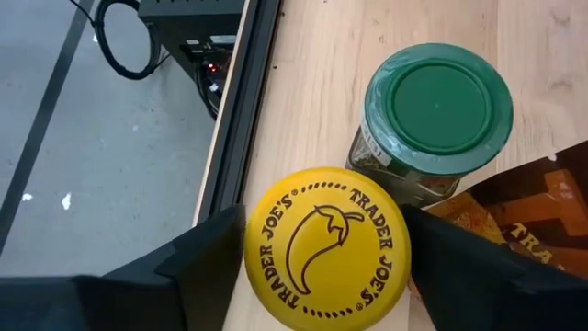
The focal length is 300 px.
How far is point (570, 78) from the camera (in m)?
0.196
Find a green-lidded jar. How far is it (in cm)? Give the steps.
Location: (434, 132)
Edge pixels: (371, 81), (485, 163)
Size in pixels = sqrt((485 - 371)^2 + (163 - 81)^2) = 140 px
Real size ≈ 4.1 cm
Distance from the camera = focal length * real size / size in pixels = 300 * 4.1 / 140 = 8.8 cm
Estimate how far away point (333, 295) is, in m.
0.079
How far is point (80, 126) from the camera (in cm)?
119.2
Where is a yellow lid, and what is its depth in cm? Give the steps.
Location: (327, 242)
Edge pixels: (244, 249), (409, 249)
Size in pixels = 409 - 244 = 165 px
Real size ≈ 4.6 cm
Distance from the camera = focal length * real size / size in pixels = 300 * 4.6 / 165 = 8.4 cm
